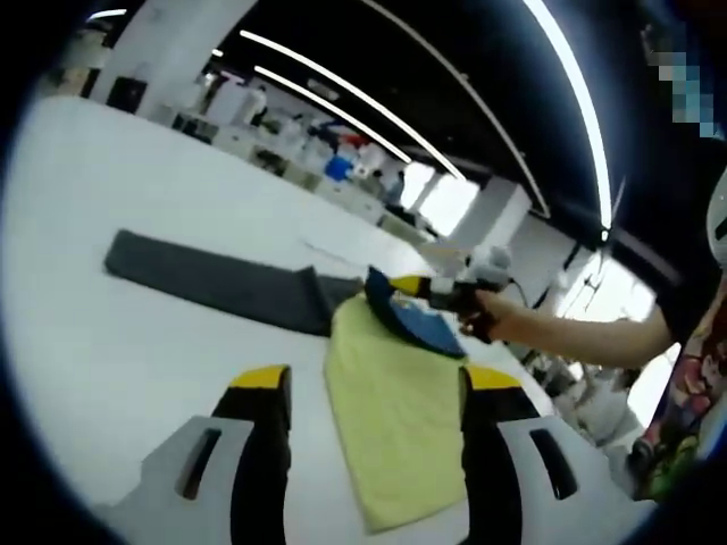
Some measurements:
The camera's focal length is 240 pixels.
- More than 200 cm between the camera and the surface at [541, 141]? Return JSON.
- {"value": true}
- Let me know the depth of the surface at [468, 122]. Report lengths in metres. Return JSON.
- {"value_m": 3.297}
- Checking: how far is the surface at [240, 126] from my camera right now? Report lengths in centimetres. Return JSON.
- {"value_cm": 195.4}
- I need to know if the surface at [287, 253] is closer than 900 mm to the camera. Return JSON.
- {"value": true}
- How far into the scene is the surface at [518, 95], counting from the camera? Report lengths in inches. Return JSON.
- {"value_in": 76.7}
